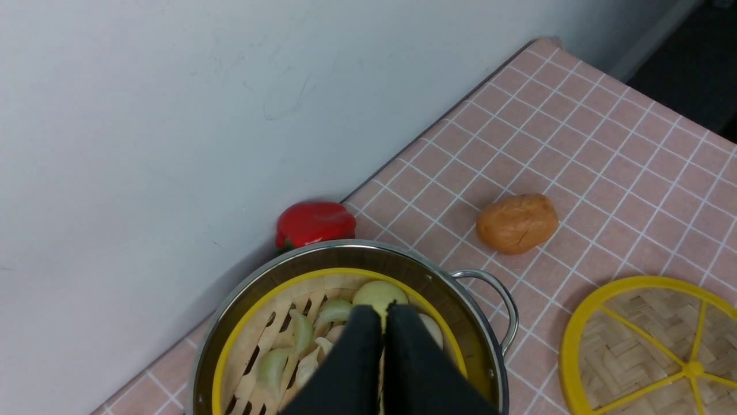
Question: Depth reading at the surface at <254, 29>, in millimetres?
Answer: 331 millimeters.

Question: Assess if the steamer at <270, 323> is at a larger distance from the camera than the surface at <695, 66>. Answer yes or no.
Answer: No.

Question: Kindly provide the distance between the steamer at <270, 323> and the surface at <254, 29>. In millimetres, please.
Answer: 256 millimeters.

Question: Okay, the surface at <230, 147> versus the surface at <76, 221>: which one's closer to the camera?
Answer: The surface at <76, 221>.

